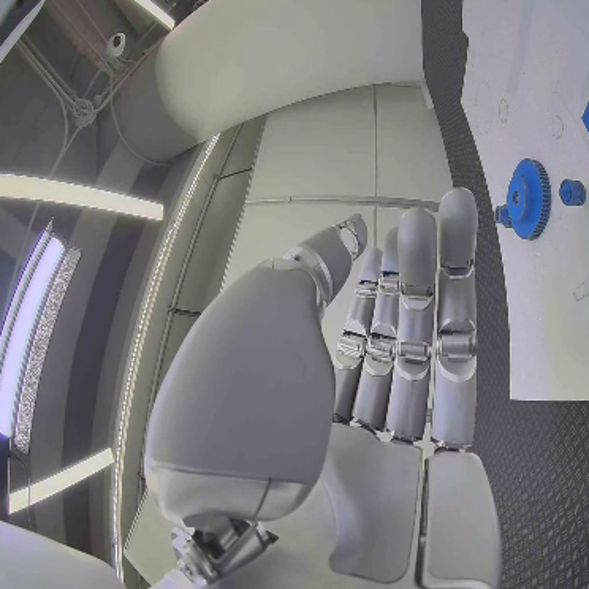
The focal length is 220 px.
how far away is the spot at (x=347, y=162) from the camera in this shot Close to 1.141 m.
Camera distance of the spot at (x=383, y=136)? 1.067 m or so.
At what distance from the camera does the spot at (x=143, y=277) appear? 1.357 m.
Tell me the distance between the camera and the spot at (x=474, y=152). About 0.231 m.
How far from the camera would you say the spot at (x=205, y=228) is? Estimated at 1.907 m.
